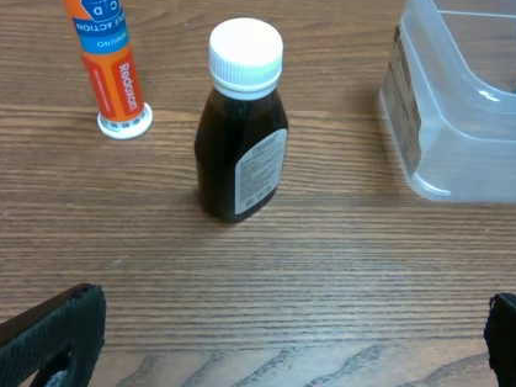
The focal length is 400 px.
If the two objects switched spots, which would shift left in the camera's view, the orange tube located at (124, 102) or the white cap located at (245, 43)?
the white cap
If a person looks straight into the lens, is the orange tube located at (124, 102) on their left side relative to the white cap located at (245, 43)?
no
